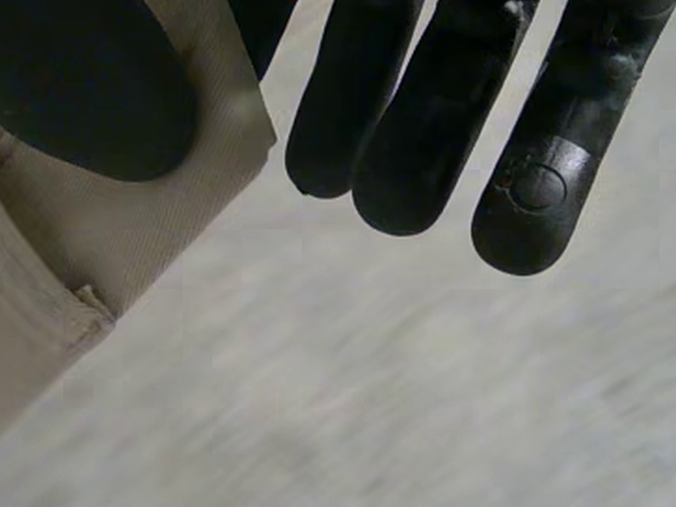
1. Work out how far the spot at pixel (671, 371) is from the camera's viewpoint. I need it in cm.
Estimated at 75.8 cm.
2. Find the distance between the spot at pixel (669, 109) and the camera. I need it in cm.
86.2 cm from the camera.
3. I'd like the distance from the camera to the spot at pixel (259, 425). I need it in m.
Roughly 0.620 m.
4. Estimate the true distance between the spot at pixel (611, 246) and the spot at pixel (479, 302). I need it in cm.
I'd say 17.2 cm.
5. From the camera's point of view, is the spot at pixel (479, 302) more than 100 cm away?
no
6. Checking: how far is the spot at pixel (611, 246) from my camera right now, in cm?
Estimated at 78.2 cm.
